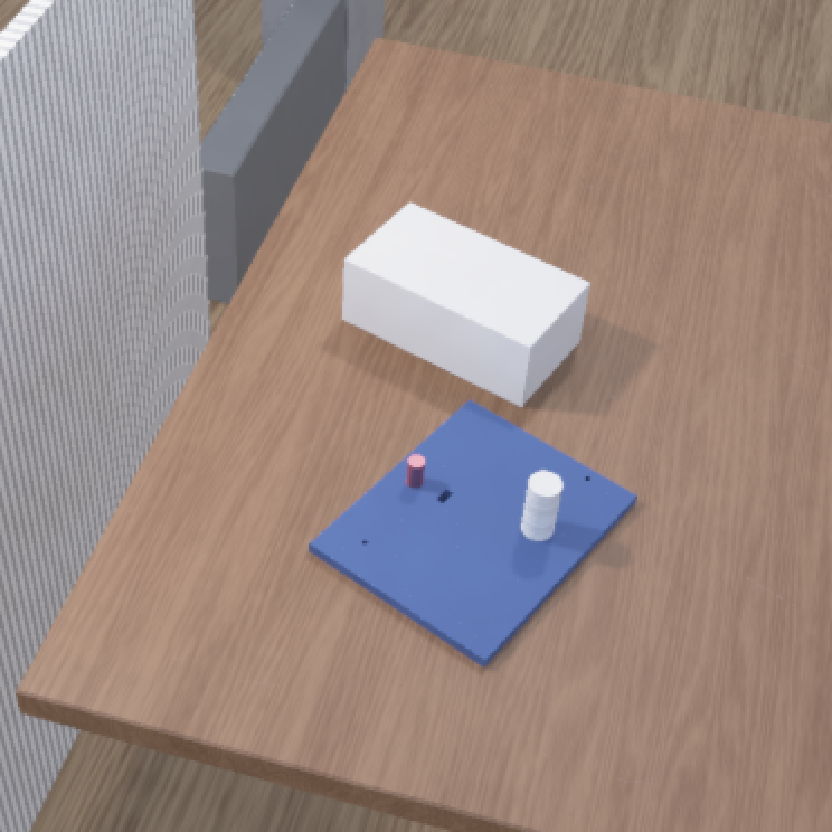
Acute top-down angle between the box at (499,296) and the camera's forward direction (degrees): 60
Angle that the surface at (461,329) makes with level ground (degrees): 89
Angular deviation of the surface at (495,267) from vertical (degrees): 90
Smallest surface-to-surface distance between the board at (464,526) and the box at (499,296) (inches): 1
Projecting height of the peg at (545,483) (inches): 2
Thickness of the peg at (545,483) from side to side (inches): 1
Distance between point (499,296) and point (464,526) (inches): 9
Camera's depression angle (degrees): 45
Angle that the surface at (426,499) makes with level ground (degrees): 1
